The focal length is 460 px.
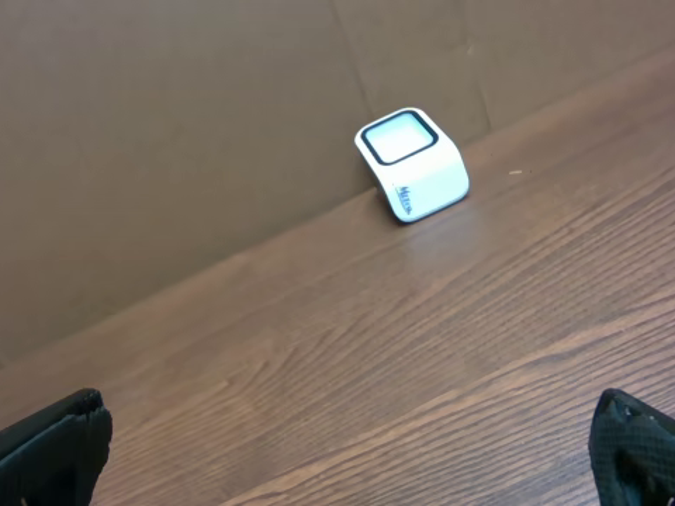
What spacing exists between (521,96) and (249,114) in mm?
365

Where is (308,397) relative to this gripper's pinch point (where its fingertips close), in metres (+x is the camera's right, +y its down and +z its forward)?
(-0.020, 0.076, 0.251)

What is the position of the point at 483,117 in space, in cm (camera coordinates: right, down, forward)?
(19.8, -18.5, 62.4)

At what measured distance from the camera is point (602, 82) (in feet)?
2.046

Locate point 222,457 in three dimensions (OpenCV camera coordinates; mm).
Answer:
(-84, 149, 330)

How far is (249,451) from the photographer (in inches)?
12.74

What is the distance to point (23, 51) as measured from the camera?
505 millimetres

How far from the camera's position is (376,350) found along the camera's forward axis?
36.0 cm

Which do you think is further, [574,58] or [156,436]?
[574,58]

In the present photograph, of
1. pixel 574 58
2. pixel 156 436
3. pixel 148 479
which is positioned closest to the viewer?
pixel 148 479

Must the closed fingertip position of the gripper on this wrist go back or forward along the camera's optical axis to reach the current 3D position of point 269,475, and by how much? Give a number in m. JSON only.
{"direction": "forward", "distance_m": 0.204}

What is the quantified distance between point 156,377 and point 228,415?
0.419ft

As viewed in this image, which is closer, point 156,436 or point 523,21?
point 156,436

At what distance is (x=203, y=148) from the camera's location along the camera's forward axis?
58.5cm

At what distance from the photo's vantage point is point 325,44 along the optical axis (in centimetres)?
55.2

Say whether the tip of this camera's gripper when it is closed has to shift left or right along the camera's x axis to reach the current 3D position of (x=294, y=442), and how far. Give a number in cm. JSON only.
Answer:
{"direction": "left", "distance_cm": 2.8}

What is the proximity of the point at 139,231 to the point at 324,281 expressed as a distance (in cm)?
30.2

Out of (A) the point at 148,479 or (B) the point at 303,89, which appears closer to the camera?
(A) the point at 148,479

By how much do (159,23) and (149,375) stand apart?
39.1cm

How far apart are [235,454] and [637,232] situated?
0.346 metres

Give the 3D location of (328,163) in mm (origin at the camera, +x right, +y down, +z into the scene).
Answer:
(-13, -120, 618)

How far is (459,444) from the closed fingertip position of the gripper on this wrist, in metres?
0.200

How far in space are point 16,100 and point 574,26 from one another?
70.0 centimetres

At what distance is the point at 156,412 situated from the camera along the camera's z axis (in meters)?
0.404

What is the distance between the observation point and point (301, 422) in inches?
12.93

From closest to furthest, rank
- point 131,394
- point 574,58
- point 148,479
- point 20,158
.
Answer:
point 148,479 → point 131,394 → point 20,158 → point 574,58

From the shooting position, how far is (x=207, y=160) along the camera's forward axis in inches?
23.36
